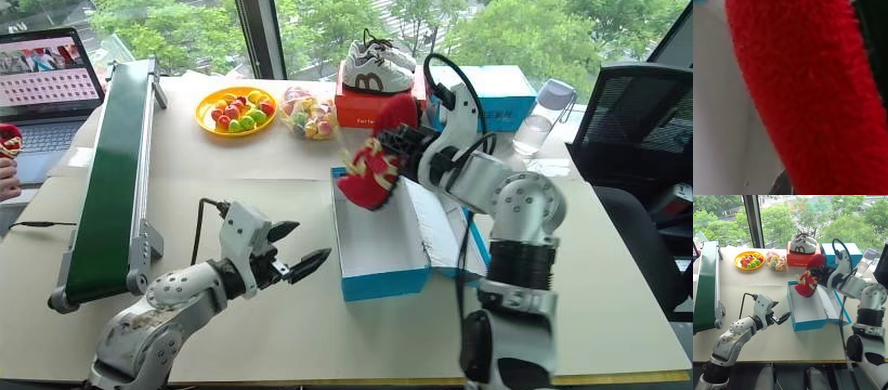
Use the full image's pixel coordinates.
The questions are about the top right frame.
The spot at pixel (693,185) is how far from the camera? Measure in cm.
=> I'd estimate 27.5 centimeters.
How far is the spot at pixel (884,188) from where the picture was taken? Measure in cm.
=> About 5.3 centimeters from the camera.
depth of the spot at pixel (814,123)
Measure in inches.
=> The camera is 2.2 inches from the spot at pixel (814,123).
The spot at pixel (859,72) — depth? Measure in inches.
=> Somewhere near 2.1 inches.
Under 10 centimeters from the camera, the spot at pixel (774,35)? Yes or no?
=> yes
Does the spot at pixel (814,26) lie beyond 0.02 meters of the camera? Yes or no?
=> yes
